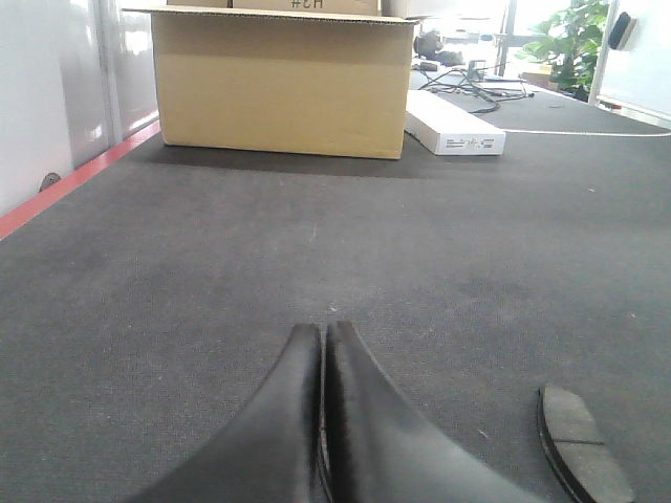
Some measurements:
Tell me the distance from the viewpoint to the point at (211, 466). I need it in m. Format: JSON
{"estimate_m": 0.066}
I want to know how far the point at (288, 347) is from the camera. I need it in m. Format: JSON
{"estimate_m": 0.107}
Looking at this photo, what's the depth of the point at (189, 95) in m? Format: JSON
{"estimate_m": 0.945}
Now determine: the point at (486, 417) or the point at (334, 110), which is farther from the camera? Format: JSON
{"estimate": "point at (334, 110)"}
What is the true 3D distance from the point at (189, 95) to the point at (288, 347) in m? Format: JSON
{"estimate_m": 0.912}
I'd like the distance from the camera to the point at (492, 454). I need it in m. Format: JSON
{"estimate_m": 0.326}
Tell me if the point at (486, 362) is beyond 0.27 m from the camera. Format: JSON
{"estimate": true}
